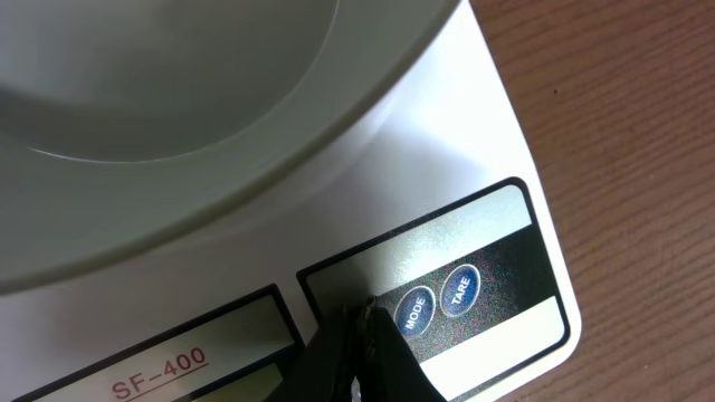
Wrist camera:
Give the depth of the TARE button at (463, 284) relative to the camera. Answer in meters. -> around 0.102 m
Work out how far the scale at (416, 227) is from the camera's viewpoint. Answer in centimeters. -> around 9.8 cm
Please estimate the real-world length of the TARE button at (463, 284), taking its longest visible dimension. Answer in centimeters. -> around 1.5 cm
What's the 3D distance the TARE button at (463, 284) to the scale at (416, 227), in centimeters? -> around 2.2 cm
